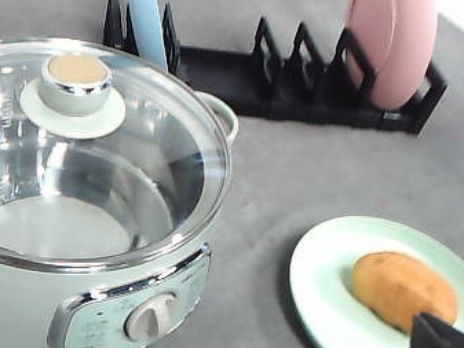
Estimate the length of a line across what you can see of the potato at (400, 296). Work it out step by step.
Physical span ≈ 6.1 cm
Opposite edges: (383, 319), (426, 266)
Apparent span = √((426 - 383)² + (319 - 266)²) = 68 px
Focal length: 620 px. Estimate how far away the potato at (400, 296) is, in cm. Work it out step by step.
Distance = focal length · physical span / apparent span = 620 · 6.1 / 68 = 55.6 cm
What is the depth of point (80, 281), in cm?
37.1
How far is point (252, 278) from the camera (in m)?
0.575
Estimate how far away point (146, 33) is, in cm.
63.8
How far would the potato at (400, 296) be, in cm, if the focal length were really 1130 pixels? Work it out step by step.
Distance = focal length · physical span / apparent span = 1130 · 6.1 / 68 = 101.4 cm
